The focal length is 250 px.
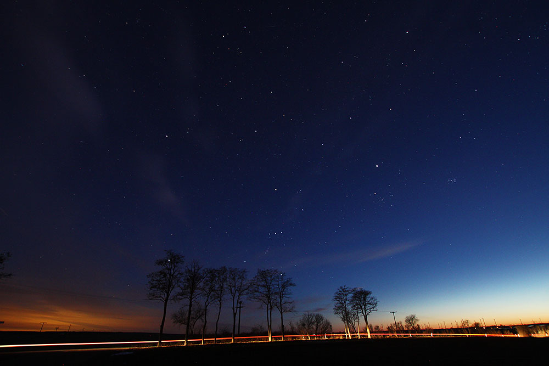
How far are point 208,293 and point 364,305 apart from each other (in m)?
42.7

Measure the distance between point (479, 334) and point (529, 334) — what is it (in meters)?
16.0

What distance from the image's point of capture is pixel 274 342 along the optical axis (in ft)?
141

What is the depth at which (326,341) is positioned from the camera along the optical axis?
143 feet

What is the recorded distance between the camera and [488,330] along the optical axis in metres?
67.2

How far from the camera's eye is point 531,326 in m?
50.9

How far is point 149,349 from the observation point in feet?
90.0

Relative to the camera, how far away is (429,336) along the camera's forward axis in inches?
3002

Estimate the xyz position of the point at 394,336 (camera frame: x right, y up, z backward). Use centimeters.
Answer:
(3615, -4633, -7431)

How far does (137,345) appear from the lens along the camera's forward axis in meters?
40.3

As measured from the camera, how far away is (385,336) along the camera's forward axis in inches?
3044

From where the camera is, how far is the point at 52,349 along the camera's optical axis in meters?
33.9

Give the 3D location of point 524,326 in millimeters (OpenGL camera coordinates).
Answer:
(52905, -30381, -52281)

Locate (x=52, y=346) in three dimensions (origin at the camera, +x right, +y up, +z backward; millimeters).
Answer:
(-35828, -26395, -39781)
